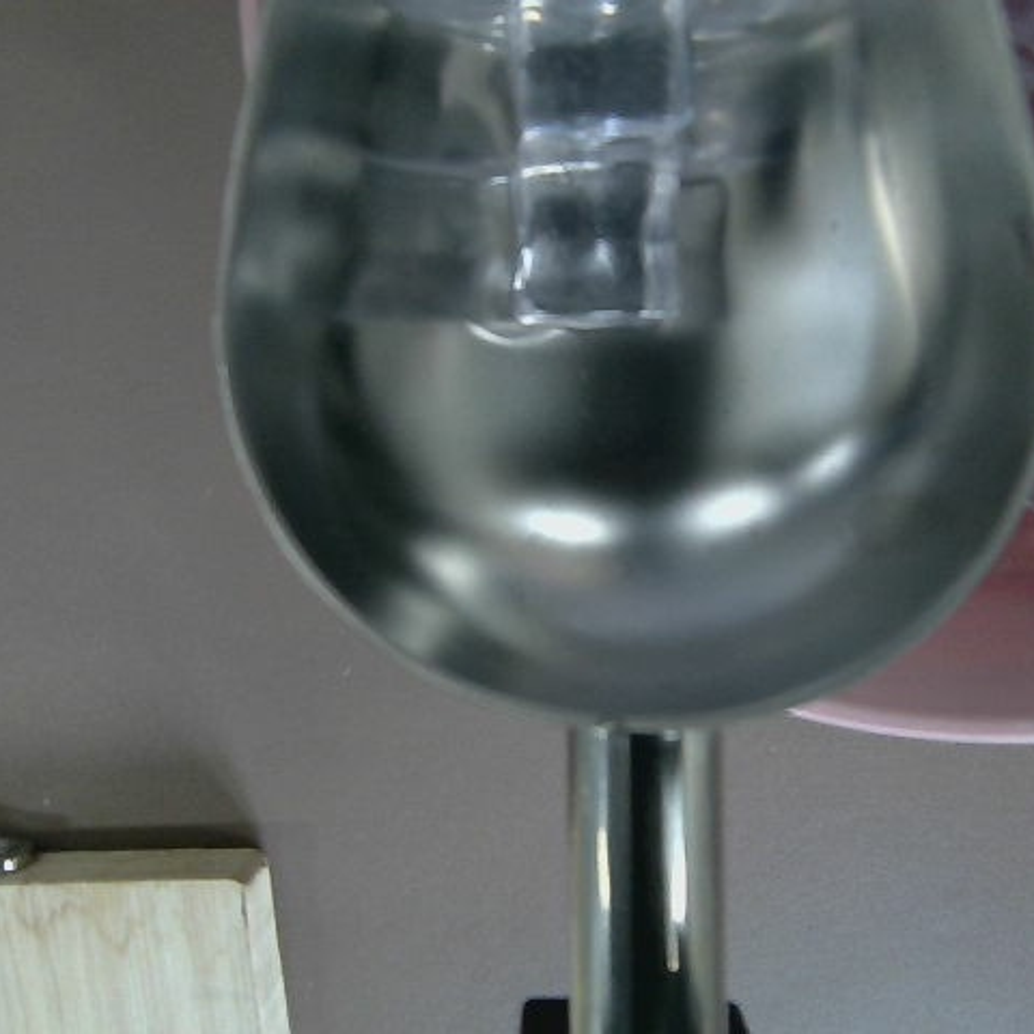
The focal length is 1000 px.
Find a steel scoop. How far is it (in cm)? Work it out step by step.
Pixel: (651, 526)
Edges: (274, 517), (1015, 517)
Span in the image = 1015 − 274 = 741 px
Physical span ≈ 9.1 cm
Distance = focal length × physical span ÷ span in the image = 1000 × 9.1 ÷ 741 = 12.3 cm
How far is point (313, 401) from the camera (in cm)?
12.7
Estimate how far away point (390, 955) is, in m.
0.26
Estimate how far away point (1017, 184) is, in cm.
12.6
